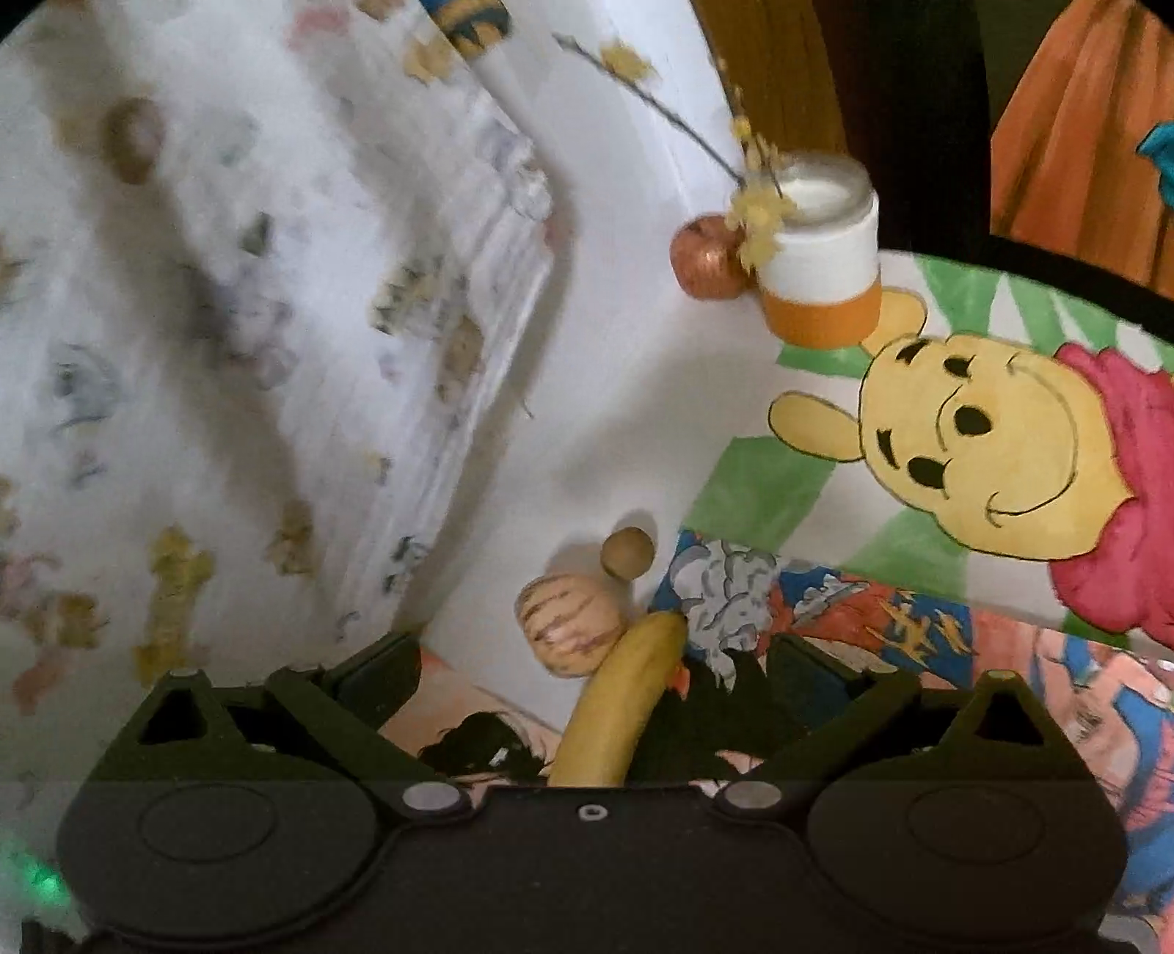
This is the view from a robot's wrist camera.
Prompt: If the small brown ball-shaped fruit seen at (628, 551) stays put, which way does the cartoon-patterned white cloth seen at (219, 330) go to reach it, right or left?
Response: right

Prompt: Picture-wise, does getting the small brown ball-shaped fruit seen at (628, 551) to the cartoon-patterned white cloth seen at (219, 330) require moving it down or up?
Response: up

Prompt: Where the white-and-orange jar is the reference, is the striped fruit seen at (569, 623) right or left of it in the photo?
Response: left

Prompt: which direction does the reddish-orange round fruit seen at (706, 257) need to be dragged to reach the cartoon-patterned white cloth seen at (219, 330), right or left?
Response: left

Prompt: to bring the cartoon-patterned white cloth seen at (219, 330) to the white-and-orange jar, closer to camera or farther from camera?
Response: farther

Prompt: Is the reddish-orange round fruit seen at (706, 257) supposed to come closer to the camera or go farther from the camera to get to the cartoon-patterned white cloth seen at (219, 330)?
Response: closer

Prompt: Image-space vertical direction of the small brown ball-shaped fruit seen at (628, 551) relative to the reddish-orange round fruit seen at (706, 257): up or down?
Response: down

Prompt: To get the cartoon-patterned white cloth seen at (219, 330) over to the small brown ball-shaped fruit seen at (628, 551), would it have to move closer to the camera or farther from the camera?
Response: farther

